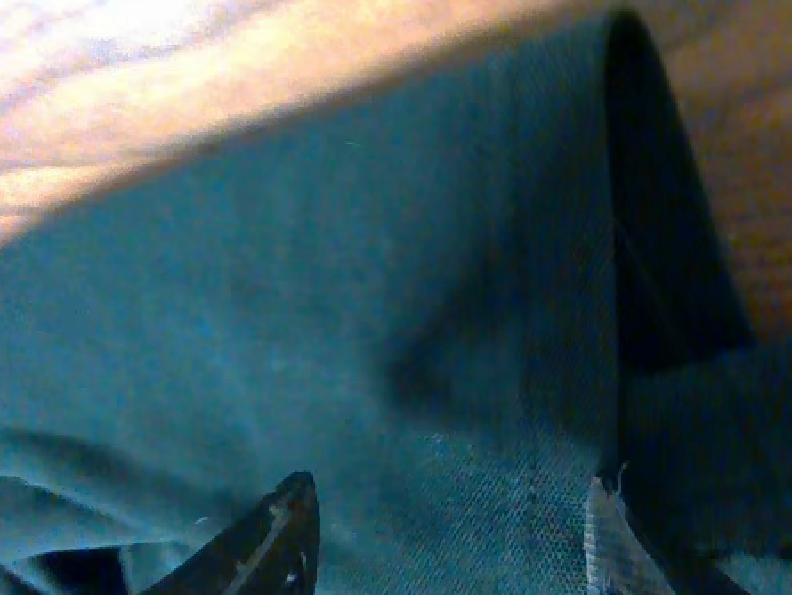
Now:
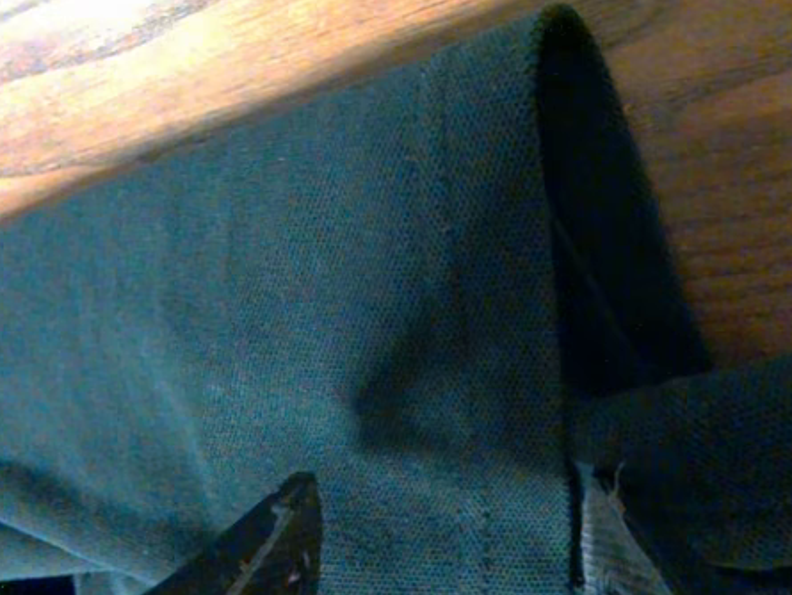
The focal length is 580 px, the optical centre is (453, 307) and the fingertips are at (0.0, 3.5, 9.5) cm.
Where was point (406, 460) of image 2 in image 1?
[456, 439]
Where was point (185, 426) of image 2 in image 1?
[243, 401]
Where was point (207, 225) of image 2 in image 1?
[274, 209]
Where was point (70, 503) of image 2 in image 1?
[124, 476]
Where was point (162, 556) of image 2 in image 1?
[216, 526]
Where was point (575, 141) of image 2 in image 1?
[632, 139]
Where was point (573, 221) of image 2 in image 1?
[628, 214]
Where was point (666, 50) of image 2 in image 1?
[720, 54]
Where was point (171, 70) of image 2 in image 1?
[236, 66]
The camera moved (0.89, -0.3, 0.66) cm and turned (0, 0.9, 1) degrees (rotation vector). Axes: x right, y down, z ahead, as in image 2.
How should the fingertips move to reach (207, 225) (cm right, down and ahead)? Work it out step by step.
Same point in image 1: (274, 209)
Lens distortion: small
Corrected for the turn = (274, 209) rotated by (0, -0.9, -1) degrees = (262, 212)
Disparity in x = 262 - 207 = 55 px
Pixels from centre = 262 - 453 = -191 px
Depth = (focal length * move right - pixels from centre * move ahead) / disparity = (580 * 0.89 - (-191) * 0.66) / 55 = (516.2 - (-126.06)) / 55 = 642.26 / 55 = 11.7 cm
Right of the camera = (x - centre x) * depth / focal length = (207 - 453) * 11.7 / 580 = -5.0 cm
Down from the camera = (y - centre y) * depth / focal length = (225 - 307) * 11.7 / 580 = -1.7 cm
Offset = (right, down, depth) - fingertips = (-5.0, -1.7, 11.7) - (0.0, 3.5, 9.5) = (-5.0, -5.2, 2.2) cm
Between the fingers? no
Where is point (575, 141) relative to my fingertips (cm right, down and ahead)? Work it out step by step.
Same point in image 1: (632, 139)
Lens distortion: small
Corrected for the turn = (632, 139) rotated by (0, -0.9, -1) degrees = (619, 137)
Disparity in x = 619 - 575 = 44 px
Pixels from centre = 619 - 453 = 166 px
Depth = (focal length * move right - pixels from centre * move ahead) / disparity = (580 * 0.89 - 166 * 0.66) / 44 = (516.2 - 109.56) / 44 = 406.64 / 44 = 9.2 cm
Right of the camera = (x - centre x) * depth / focal length = (575 - 453) * 9.2 / 580 = 1.9 cm
Down from the camera = (y - centre y) * depth / focal length = (141 - 307) * 9.2 / 580 = -2.6 cm
Offset = (right, down, depth) - fingertips = (1.9, -2.6, 9.2) - (0.0, 3.5, 9.5) = (1.9, -6.1, -0.3) cm
Between the fingers? no
